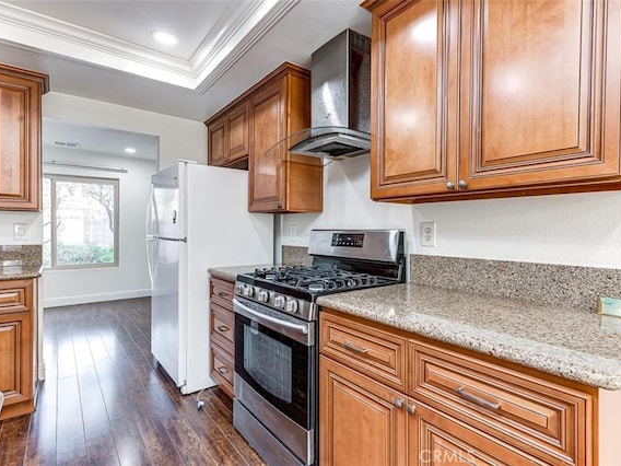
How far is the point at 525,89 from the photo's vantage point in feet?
3.68

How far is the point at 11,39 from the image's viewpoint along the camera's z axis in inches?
85.4

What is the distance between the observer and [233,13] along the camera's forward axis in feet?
6.81

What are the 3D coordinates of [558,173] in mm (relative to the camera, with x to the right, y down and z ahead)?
(764, -184, 1055)

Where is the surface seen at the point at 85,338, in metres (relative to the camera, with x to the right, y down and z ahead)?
(-2.39, 1.12, 3.77)

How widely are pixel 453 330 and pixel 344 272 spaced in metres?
1.11

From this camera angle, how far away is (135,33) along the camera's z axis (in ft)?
7.66

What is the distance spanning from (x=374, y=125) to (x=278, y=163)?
935 mm

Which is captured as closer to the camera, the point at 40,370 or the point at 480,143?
the point at 480,143

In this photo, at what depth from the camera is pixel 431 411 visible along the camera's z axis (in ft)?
3.48

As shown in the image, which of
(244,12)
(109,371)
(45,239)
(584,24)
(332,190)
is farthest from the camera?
(45,239)

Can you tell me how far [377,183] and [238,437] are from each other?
5.36 feet

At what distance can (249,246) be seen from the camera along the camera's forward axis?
2.78 m

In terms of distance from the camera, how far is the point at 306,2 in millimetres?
1719

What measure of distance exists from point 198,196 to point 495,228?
6.22 ft

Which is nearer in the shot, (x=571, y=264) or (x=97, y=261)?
(x=571, y=264)

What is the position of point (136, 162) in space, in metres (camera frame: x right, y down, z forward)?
(-2.86, -1.16, 5.79)

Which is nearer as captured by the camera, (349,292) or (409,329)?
(409,329)

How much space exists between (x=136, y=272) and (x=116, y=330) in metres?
1.95

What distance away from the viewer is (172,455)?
72.9 inches

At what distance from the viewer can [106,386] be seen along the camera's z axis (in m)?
2.65

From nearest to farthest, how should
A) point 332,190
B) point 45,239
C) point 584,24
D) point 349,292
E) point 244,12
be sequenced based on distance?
1. point 584,24
2. point 349,292
3. point 244,12
4. point 332,190
5. point 45,239

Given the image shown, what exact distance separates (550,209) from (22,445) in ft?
9.47
